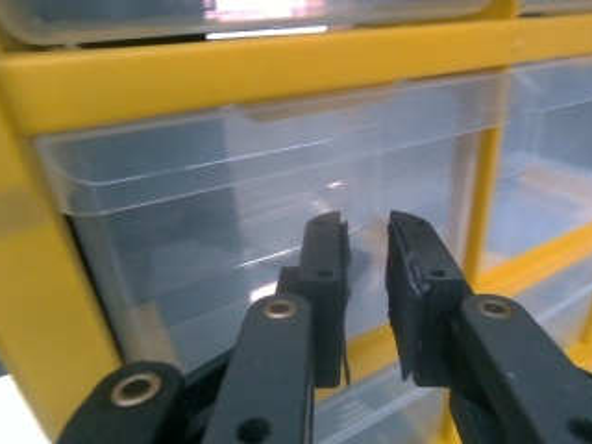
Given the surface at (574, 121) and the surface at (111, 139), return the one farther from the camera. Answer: surface at (574, 121)
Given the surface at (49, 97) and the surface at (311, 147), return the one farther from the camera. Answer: surface at (311, 147)
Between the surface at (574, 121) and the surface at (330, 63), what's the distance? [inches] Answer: 4.7
